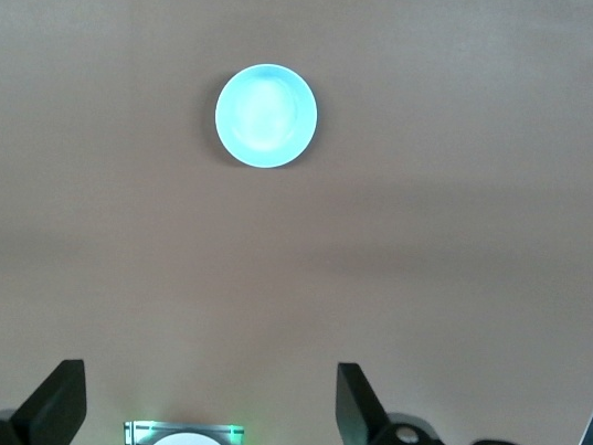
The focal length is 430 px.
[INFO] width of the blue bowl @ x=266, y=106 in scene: 12.0 cm
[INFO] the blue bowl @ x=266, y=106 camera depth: 53.8 cm
